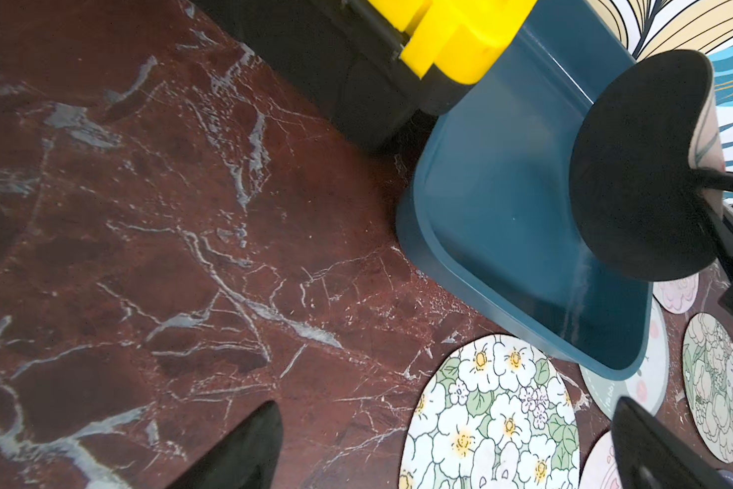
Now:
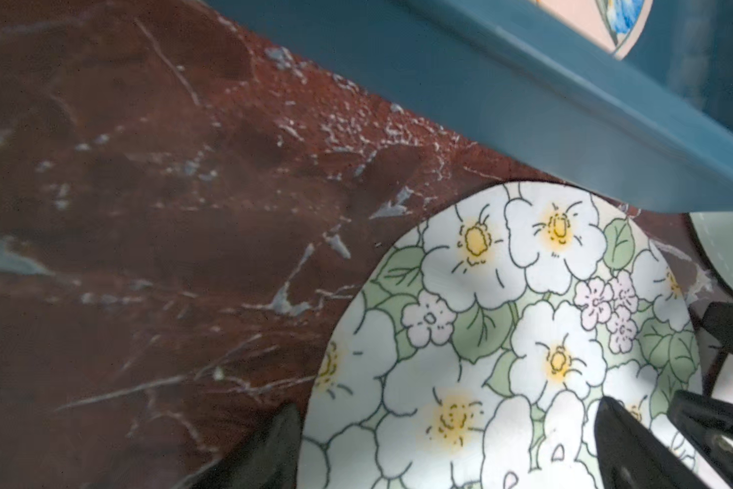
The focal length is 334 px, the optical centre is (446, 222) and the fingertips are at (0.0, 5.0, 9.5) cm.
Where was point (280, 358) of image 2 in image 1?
[403, 397]
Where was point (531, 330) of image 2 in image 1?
[498, 407]
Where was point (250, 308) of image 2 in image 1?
[396, 373]
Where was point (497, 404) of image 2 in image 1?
[481, 440]
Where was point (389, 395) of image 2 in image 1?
[440, 423]
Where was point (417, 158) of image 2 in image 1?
[461, 318]
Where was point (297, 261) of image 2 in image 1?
[414, 356]
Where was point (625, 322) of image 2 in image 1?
[542, 413]
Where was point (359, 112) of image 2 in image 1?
[443, 297]
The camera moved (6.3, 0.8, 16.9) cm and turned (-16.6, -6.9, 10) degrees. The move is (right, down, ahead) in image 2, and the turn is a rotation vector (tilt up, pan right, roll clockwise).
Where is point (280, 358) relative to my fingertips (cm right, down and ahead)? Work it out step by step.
Same point in image 1: (403, 397)
Lens distortion: small
With the camera's turn undone = (403, 397) rotated by (16.6, 6.9, -10) degrees = (466, 288)
Parallax in x = 466 - 280 = 186 px
Pixels from centre = 466 - 446 = 20 px
Depth = (focal length * move right - pixels from centre * move ahead) / parallax = (334 * 6.3 - 20 * 16.9) / 186 = (2104.2 - 338) / 186 = 1766.2 / 186 = 9.5 cm
Right of the camera ≈ -4.7 cm
Down from the camera ≈ 3.6 cm
From the fingertips = (right, down, depth) - fingertips = (-4.7, 3.6, 9.5) - (0.0, 5.0, 9.5) = (-4.7, -1.4, 0.0) cm
Would the fingertips close on that exact spot? maybe
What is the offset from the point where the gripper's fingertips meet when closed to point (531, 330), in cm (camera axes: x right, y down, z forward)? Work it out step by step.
Same point in image 1: (498, 407)
Lens distortion: small, but non-square pixels can throw off triangulation
Depth by eye ≈ 13.1 cm
Right of the camera ≈ 3.3 cm
Down from the camera ≈ 4.0 cm
From the fingertips = (right, down, depth) - fingertips = (3.3, 4.0, 13.1) - (0.0, 5.0, 9.5) = (3.3, -1.0, 3.6) cm
Would the fingertips close on that exact spot? no
